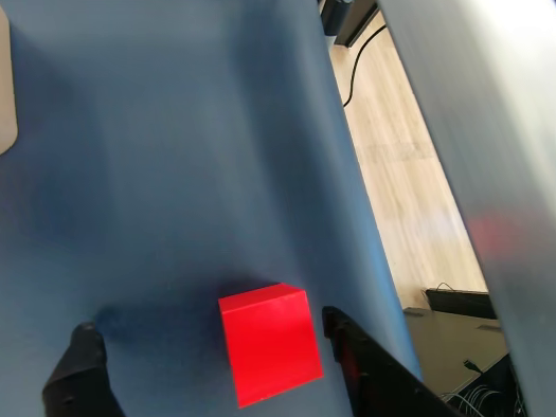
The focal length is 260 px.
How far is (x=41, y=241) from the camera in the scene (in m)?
0.112

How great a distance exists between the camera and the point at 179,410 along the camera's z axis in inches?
4.73

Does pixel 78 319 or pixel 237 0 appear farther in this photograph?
pixel 237 0

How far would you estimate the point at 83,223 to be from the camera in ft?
0.389

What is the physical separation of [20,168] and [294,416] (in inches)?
7.05

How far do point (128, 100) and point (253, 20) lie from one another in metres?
0.093

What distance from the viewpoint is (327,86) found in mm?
175

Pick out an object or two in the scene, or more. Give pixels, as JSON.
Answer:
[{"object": "cube", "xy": [270, 342]}, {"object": "rail", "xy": [472, 116]}]

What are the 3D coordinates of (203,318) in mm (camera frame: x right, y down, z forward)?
(-37, 55, 130)

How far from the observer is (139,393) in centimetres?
11.6

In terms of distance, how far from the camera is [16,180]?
0.113 metres

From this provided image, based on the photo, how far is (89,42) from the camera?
0.131 meters

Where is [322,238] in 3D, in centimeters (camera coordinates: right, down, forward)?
(2.7, 1.9, 15.8)

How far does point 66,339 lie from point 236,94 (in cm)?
14.8

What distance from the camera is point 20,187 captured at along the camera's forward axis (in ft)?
0.370

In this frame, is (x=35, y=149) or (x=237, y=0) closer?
(x=35, y=149)

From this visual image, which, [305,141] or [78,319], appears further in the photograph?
[305,141]

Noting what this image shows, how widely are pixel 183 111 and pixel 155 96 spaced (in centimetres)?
1.6
